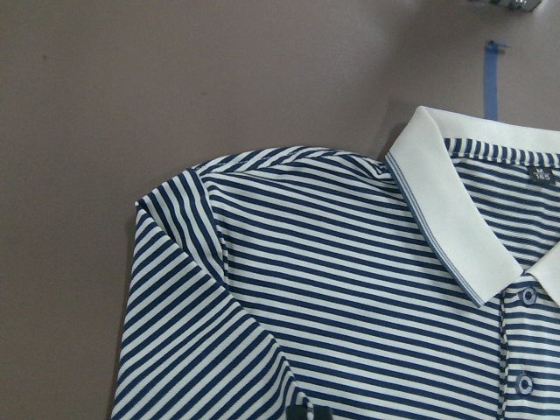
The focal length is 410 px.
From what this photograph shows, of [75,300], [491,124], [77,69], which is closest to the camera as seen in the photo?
[75,300]

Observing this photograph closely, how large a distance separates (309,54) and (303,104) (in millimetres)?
35

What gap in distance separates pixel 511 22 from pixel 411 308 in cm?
21.9

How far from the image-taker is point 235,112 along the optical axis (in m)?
0.243

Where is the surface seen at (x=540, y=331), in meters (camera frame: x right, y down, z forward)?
(0.154, 0.070, 0.239)

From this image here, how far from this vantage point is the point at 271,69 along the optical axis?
25.2 cm

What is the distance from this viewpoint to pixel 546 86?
28.5 cm

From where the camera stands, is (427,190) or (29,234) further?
(427,190)

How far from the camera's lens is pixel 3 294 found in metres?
0.202

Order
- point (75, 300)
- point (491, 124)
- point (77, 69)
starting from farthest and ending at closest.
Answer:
point (491, 124) → point (77, 69) → point (75, 300)

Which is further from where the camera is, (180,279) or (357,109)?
(357,109)

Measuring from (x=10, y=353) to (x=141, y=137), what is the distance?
0.418 feet

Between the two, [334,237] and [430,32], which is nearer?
[334,237]

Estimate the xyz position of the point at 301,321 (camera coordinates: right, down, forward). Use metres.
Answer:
(0.011, 0.059, 0.219)

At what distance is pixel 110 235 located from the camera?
0.711 ft

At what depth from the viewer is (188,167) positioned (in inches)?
9.13

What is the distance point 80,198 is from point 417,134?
0.193 m

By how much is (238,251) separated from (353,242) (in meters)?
0.067

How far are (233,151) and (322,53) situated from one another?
0.088 m

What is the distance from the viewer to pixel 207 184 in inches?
8.64

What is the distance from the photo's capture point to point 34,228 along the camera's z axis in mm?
211

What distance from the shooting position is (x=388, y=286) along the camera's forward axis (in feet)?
0.764

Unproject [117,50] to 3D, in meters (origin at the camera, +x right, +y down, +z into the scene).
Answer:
(-0.095, -0.095, 0.238)
